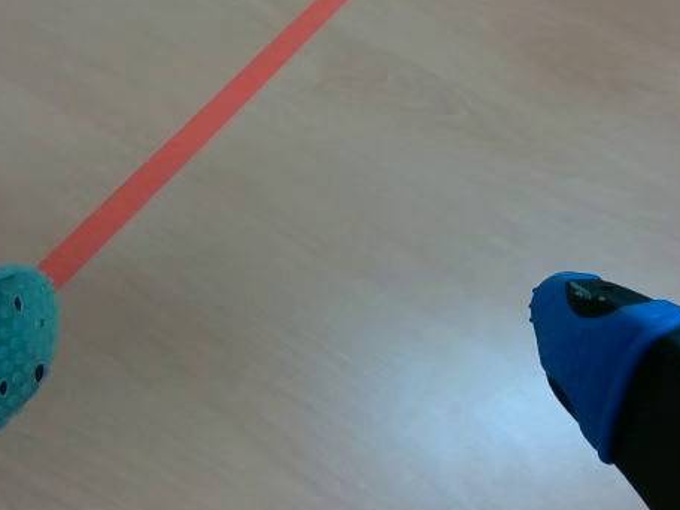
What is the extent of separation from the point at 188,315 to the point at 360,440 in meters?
0.113

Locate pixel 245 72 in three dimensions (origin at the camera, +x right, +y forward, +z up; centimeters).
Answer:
(-6.6, 41.2, 12.7)

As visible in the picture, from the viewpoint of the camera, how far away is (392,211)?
1.189 ft

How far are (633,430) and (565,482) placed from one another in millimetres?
227

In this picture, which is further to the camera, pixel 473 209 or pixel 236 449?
pixel 473 209

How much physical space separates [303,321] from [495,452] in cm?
12.1

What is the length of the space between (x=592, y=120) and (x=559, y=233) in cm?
10.9

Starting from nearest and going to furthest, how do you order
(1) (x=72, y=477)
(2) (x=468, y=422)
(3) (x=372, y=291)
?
(1) (x=72, y=477)
(2) (x=468, y=422)
(3) (x=372, y=291)

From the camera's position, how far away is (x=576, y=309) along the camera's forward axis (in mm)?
96

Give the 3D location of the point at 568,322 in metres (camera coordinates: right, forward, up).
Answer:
(0.039, 0.098, -0.012)

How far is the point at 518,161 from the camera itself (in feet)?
1.288

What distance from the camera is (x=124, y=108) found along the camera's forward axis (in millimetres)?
385

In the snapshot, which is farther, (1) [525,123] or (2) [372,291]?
(1) [525,123]

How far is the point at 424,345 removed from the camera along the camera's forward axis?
0.318 metres

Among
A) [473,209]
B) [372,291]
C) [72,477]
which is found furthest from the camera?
[473,209]

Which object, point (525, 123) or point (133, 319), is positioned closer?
point (133, 319)

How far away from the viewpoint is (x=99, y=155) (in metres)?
0.364

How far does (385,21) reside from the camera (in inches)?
17.86

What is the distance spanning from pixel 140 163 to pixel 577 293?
1.044ft

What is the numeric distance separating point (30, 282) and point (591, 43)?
47.4cm

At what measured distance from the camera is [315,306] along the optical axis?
0.324m

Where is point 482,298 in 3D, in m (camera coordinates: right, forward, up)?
(0.082, 0.336, -0.026)

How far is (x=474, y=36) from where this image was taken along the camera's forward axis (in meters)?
0.455
